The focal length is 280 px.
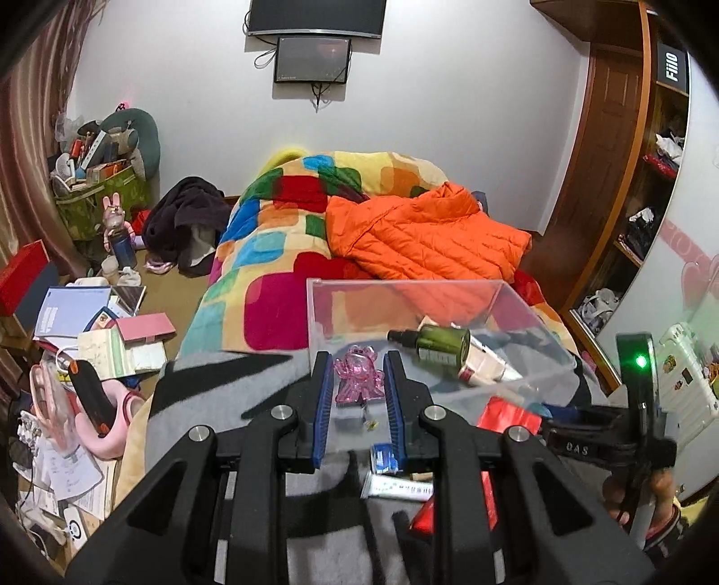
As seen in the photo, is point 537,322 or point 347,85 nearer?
point 537,322

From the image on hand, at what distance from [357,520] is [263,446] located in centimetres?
16.2

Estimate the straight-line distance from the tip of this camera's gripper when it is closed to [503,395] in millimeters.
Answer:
152

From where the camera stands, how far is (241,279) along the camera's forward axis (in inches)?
19.71

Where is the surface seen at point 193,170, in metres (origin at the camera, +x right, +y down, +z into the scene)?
(-1.038, -0.746, 1.378)

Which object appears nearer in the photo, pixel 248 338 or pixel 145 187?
pixel 248 338

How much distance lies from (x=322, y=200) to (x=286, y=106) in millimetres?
1002

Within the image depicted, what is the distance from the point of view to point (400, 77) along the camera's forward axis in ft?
4.109

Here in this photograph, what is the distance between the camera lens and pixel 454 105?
1.394 metres

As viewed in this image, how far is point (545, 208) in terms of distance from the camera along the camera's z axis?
2.014 m

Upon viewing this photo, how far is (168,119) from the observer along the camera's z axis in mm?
1111

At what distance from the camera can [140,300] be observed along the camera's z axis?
2.082 ft

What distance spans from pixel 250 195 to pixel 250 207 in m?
0.051

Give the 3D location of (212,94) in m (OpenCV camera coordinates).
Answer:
(-0.842, -1.119, 1.116)

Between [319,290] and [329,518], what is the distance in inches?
8.68

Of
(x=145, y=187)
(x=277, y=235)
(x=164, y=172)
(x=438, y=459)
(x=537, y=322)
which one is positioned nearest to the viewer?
(x=438, y=459)

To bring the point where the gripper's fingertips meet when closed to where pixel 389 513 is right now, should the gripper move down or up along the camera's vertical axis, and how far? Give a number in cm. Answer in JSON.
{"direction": "down", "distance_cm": 13.6}

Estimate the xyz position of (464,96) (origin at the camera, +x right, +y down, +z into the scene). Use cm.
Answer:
(67.1, -123.8, 135.7)

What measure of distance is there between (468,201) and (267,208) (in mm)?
549

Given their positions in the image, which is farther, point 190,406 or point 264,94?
point 264,94

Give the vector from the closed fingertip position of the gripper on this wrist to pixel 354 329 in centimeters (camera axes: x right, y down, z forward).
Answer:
(-0.6, 1.2, 19.8)

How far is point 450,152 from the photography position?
1619mm

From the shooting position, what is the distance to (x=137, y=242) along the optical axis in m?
0.818

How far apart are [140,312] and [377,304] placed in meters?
0.717

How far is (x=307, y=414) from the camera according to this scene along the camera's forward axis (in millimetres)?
79

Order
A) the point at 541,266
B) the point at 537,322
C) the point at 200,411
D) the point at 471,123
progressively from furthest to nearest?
the point at 541,266 > the point at 471,123 > the point at 537,322 > the point at 200,411

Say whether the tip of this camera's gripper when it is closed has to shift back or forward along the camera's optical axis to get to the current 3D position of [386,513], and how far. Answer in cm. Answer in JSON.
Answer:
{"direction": "forward", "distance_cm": 3.0}
